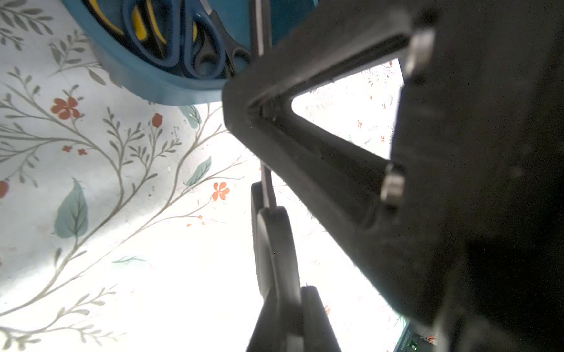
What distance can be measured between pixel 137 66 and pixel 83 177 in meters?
0.08

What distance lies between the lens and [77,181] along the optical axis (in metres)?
0.14

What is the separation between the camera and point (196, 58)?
17.3 centimetres

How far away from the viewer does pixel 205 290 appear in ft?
0.57

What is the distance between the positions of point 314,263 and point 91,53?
0.25 meters

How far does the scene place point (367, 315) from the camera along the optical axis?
0.958 ft

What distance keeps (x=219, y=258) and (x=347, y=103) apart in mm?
247

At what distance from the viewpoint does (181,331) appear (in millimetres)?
163

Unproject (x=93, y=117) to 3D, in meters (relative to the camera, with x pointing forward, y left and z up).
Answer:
(0.143, 0.120, 0.035)

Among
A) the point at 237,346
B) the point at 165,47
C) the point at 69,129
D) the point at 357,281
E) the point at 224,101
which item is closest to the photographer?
the point at 224,101

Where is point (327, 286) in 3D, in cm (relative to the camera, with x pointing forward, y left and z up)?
(25.2, -5.3, -12.1)

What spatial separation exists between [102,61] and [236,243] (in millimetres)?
154

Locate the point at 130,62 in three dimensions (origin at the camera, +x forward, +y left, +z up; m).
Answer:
(0.100, 0.068, 0.048)

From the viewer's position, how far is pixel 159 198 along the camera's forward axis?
16.1 centimetres

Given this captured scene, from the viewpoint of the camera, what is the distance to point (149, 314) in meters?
0.15

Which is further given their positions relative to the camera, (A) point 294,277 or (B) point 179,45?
(B) point 179,45

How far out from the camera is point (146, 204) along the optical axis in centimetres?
15.6

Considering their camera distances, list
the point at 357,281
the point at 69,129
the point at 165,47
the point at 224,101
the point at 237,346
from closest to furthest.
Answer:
the point at 224,101 → the point at 69,129 → the point at 165,47 → the point at 237,346 → the point at 357,281

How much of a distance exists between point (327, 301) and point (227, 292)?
12.6 cm

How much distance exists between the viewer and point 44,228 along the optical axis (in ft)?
0.42

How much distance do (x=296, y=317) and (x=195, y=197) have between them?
12.9cm
